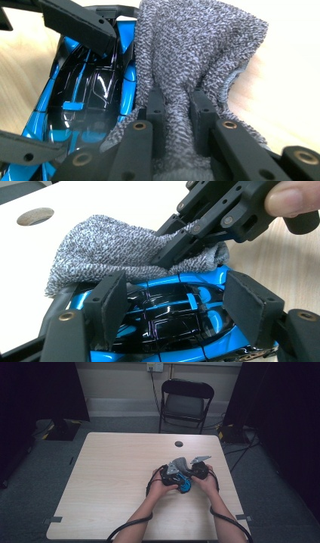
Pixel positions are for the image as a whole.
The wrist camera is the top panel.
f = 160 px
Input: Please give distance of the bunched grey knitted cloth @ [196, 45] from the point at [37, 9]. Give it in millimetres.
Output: Approximately 88mm
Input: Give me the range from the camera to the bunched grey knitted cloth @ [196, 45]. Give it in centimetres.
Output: Approximately 8cm
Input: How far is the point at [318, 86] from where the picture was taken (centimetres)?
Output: Approximately 13cm
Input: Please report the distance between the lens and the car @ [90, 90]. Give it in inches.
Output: Approximately 4in
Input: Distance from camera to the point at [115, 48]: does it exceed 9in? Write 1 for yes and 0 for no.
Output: 0
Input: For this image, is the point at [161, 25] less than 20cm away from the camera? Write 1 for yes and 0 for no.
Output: 1
